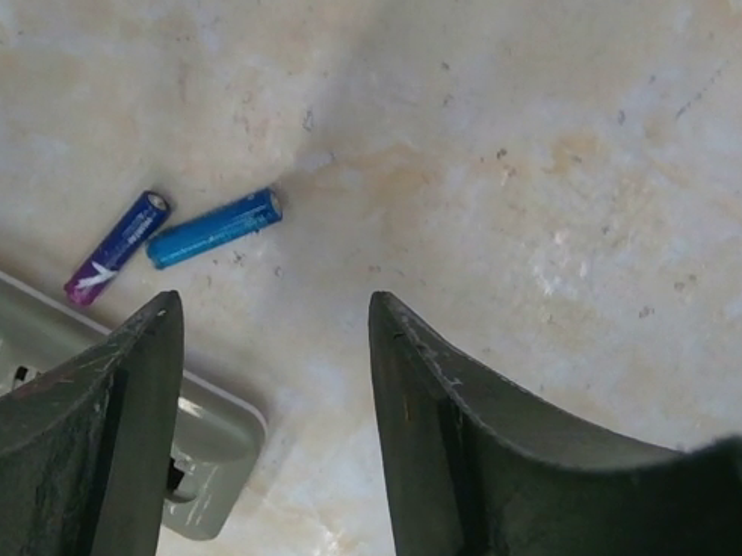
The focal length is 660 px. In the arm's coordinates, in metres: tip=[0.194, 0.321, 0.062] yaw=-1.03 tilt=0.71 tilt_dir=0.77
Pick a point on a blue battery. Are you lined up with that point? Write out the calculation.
Blue battery: at (251, 212)
Where the gripper would land, going straight down: (310, 256)
Gap right in the image: about -0.016 m
Gap up in the image: about 0.014 m
Image right, in the arm's axes = (cos(yaw), sin(yaw)) = (cos(-1.03), sin(-1.03)) = (0.515, -0.857)
Image up, in the arm's axes = (-sin(yaw), cos(yaw)) = (0.857, 0.515)
Move = gap right * image right + gap up * image up = -0.016 * (0.515, -0.857) + 0.014 * (0.857, 0.515) = (0.004, 0.021) m
New position = tip + move = (0.194, 0.321) + (0.004, 0.021) = (0.198, 0.342) m
Length of the move = sqrt(0.004^2 + 0.021^2) = 0.021 m
Lined up (within 0.02 m)? 0.021 >= 0.02, so no
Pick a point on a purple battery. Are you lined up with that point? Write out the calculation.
Purple battery: at (144, 218)
Where the gripper would land, going straight down: (310, 256)
Gap right in the image: about -0.049 m
Gap up in the image: about 0.010 m
Image right, in the arm's axes = (cos(yaw), sin(yaw)) = (cos(-1.03), sin(-1.03)) = (0.515, -0.857)
Image up, in the arm's axes = (-sin(yaw), cos(yaw)) = (0.857, 0.515)
Move = gap right * image right + gap up * image up = -0.049 * (0.515, -0.857) + 0.010 * (0.857, 0.515) = (-0.017, 0.047) m
New position = tip + move = (0.194, 0.321) + (-0.017, 0.047) = (0.177, 0.368) m
Length of the move = sqrt((-0.017)^2 + 0.047^2) = 0.050 m
Lined up (within 0.02 m)? 0.050 >= 0.02, so no
